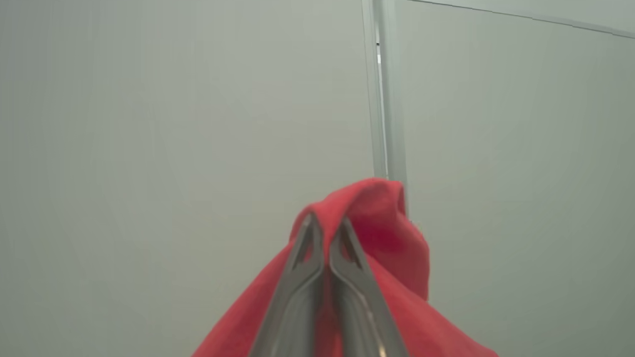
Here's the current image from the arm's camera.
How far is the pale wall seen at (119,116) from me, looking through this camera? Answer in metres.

I'd estimate 0.521 meters.

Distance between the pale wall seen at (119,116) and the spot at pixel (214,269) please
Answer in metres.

~0.298 meters

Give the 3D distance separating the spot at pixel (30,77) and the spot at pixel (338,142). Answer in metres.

Close to 0.517 meters.

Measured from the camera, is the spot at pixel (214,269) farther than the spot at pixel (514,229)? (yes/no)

no

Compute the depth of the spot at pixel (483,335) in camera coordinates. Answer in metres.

It's 0.656 meters away.

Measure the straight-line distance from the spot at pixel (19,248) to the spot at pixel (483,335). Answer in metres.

Approximately 0.893 meters.

